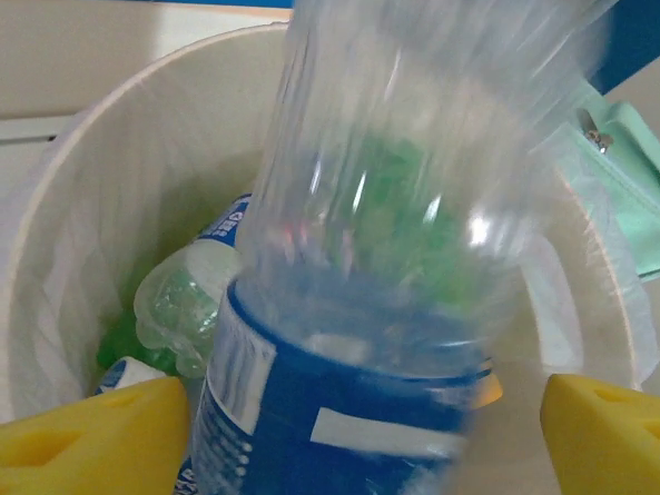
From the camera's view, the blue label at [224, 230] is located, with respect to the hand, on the left.
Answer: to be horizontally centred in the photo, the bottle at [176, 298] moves right.
